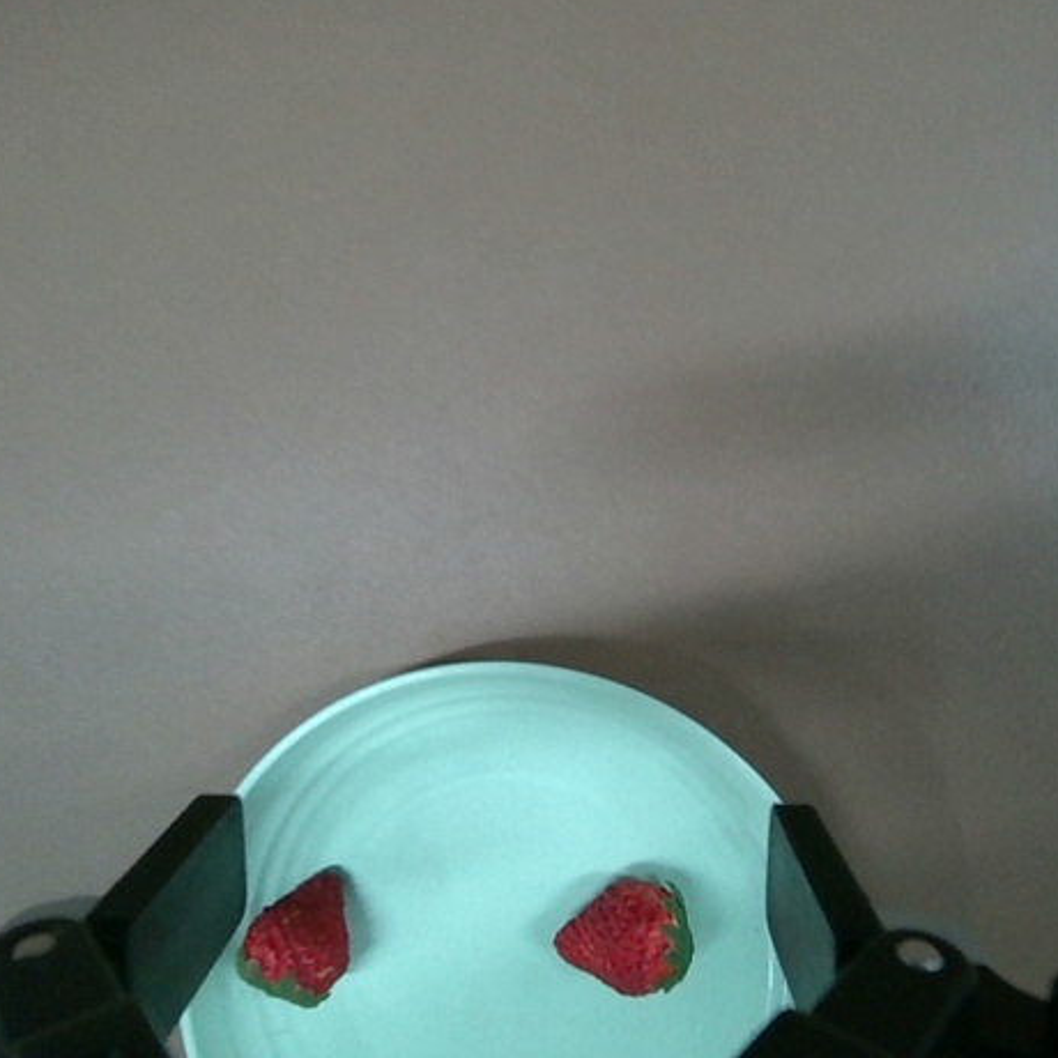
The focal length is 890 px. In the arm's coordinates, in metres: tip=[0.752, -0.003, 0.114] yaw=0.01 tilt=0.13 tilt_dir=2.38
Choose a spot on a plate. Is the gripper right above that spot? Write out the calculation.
Plate: pixel (477, 794)
Going straight down, the gripper lands at: (562, 724)
Error right in the picture ~ -0.028 m
Error up in the picture ~ -0.024 m
Picture right, in the arm's axes = (cos(yaw), sin(yaw)) = (cos(0.01), sin(0.01)) = (1.000, 0.010)
Picture up, in the arm's axes = (-sin(yaw), cos(yaw)) = (-0.010, 1.000)
Move = error right * picture right + error up * picture up = -0.028 * (1.000, 0.010) + (-0.024) * (-0.010, 1.000) = (-0.028, -0.024) m
Target = tip + move = (0.752, -0.003) + (-0.028, -0.024) = (0.724, -0.027) m
Length of the move = sqrt((-0.028)**2 + (-0.024)**2) = 0.037 m
Lined up (within 0.02 m)? 0.037 >= 0.02, so no
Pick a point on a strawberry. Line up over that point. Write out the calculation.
Strawberry: pixel (631, 941)
Going straight down, the gripper lands at: (562, 724)
Error right in the picture ~ 0.019 m
Error up in the picture ~ -0.059 m
Picture right, in the arm's axes = (cos(yaw), sin(yaw)) = (cos(0.01), sin(0.01)) = (1.000, 0.010)
Picture up, in the arm's axes = (-sin(yaw), cos(yaw)) = (-0.010, 1.000)
Move = error right * picture right + error up * picture up = 0.019 * (1.000, 0.010) + (-0.059) * (-0.010, 1.000) = (0.020, -0.059) m
Target = tip + move = (0.752, -0.003) + (0.020, -0.059) = (0.772, -0.062) m
Length of the move = sqrt(0.020**2 + (-0.059)**2) = 0.062 m
Lined up already (within 0.02 m)? 0.062 >= 0.02, so no
